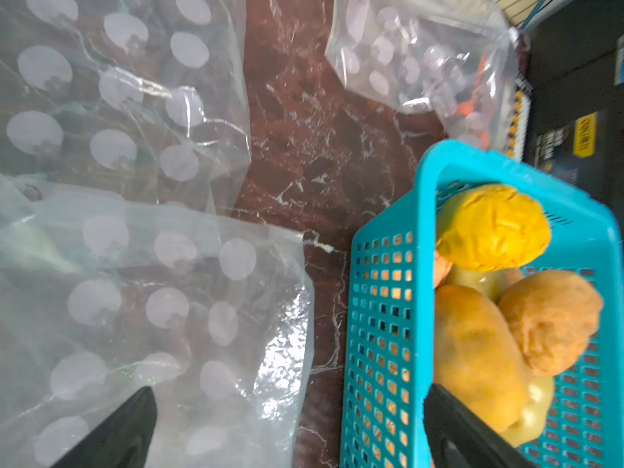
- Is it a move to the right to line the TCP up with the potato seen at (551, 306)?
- Yes
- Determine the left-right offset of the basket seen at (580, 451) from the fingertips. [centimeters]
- 26.5 centimeters to the right
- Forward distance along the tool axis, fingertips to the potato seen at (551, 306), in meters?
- 0.094 meters
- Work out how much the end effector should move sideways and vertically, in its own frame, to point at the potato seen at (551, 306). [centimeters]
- 19.0 centimeters to the right, then 4.0 centimeters down
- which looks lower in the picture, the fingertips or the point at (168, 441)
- The point at (168, 441)
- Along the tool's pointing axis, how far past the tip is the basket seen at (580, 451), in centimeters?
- 7.7 centimeters
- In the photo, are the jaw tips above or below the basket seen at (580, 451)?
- Above
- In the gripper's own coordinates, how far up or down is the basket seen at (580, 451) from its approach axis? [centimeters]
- 18.2 centimeters down
